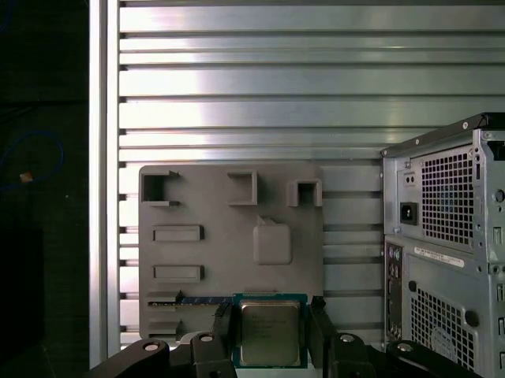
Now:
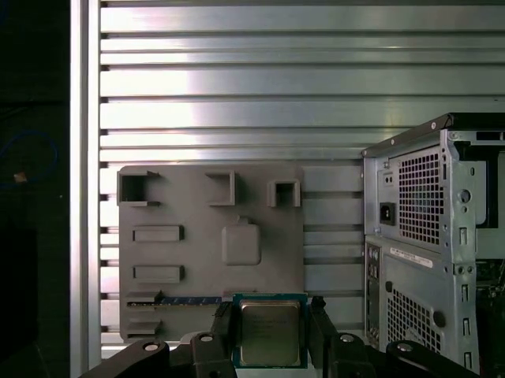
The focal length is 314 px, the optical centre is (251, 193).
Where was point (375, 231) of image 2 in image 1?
[394, 230]
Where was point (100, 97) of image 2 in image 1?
[119, 96]
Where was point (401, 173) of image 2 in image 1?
[424, 173]
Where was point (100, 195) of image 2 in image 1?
[119, 195]
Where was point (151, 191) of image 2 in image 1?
[169, 191]
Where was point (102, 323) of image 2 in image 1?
[121, 323]
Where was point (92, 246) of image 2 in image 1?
[111, 246]
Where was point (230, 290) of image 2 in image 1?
[249, 289]
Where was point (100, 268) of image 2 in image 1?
[119, 267]
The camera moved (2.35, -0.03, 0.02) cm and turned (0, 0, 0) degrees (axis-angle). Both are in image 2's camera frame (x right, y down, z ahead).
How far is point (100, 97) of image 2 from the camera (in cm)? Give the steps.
Match in image 1: (119, 96)
Lens distortion: small
Corrected for the turn = (119, 96) rotated by (0, 0, 0) degrees = (119, 96)
Parallax in x = 119 - 100 = 19 px
Pixels from centre = 119 - 251 = -132 px
Depth = (focal length * move right - pixels from centre * move ahead) / parallax = (314 * 2.35 - (-132) * 0.02) / 19 = (737.9 - (-2.64)) / 19 = 740.54 / 19 = 39.0 cm
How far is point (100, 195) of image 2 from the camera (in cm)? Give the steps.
Match in image 1: (119, 195)
Lens distortion: small
Corrected for the turn = (119, 195) rotated by (0, 0, 0) degrees = (119, 195)
Parallax in x = 119 - 100 = 19 px
Pixels from centre = 119 - 251 = -132 px
Depth = (focal length * move right - pixels from centre * move ahead) / parallax = (314 * 2.35 - (-132) * 0.02) / 19 = (737.9 - (-2.64)) / 19 = 740.54 / 19 = 39.0 cm
